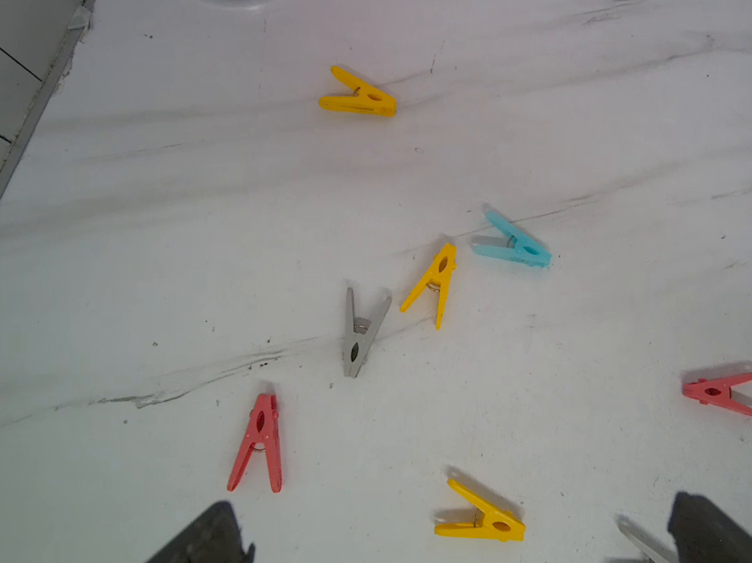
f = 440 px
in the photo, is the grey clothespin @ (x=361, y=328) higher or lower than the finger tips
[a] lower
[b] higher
b
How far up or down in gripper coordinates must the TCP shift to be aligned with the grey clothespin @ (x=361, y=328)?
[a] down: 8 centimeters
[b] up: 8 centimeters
a
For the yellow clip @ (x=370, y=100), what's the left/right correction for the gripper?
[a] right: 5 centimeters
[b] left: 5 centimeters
b
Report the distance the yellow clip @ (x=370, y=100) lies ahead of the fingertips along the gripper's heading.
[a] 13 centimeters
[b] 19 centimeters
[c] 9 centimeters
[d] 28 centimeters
d
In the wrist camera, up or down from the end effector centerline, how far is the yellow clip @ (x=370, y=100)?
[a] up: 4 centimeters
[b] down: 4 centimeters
a
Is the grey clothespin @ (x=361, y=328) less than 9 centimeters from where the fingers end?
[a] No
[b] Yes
a
